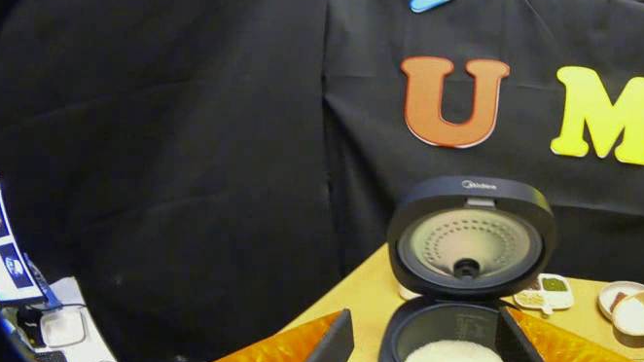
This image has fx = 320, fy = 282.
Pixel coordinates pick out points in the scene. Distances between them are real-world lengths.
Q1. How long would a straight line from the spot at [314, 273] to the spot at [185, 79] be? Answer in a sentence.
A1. The distance separating the spot at [314, 273] and the spot at [185, 79] is roughly 816 mm.

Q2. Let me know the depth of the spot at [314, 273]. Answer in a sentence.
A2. The depth of the spot at [314, 273] is 1074 mm.

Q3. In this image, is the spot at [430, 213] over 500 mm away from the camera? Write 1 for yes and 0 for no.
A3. 0

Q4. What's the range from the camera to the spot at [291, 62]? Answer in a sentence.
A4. Along the camera's viewing axis, the spot at [291, 62] is 879 mm out.

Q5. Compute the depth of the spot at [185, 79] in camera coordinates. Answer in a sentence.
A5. The spot at [185, 79] appears at a camera distance of 708 mm.

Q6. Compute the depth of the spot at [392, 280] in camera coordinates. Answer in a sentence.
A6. From the look of it, the spot at [392, 280] is 716 mm from the camera.

